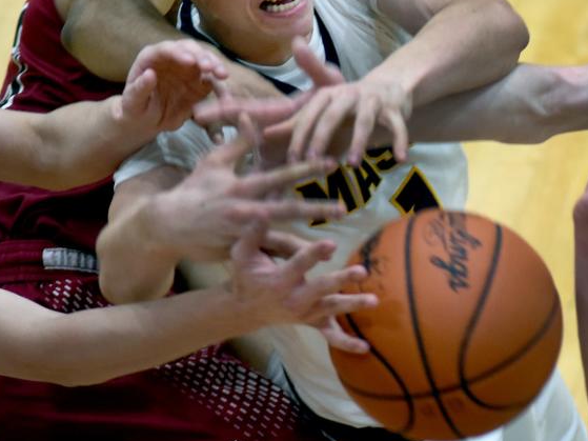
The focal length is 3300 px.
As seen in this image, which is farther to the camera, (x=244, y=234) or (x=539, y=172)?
(x=539, y=172)

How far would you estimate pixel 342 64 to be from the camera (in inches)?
284

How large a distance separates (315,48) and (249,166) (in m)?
0.76

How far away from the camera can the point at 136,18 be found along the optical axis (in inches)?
295

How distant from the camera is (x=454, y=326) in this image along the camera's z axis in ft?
18.4

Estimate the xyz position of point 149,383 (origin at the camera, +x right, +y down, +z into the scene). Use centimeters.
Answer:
(-33, 38, 768)

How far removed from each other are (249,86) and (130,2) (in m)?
1.08

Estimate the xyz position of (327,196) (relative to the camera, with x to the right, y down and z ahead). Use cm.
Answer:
(7, -5, 707)

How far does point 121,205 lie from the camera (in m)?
6.45

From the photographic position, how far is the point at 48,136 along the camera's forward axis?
711 centimetres

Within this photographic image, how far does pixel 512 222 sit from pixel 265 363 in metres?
2.91

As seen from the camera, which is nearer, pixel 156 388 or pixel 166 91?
pixel 166 91

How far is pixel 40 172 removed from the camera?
7.18m

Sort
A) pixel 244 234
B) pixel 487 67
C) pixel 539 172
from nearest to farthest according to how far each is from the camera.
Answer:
pixel 244 234 → pixel 487 67 → pixel 539 172

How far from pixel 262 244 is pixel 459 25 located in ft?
3.77

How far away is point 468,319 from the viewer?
563cm

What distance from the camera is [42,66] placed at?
27.6 feet

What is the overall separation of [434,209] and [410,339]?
40cm

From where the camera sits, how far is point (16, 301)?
6288 mm

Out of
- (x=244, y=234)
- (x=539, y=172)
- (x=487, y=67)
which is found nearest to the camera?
(x=244, y=234)

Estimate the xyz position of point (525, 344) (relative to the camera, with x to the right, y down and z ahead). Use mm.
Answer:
(400, 215, 5706)

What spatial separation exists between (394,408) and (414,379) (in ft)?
0.46
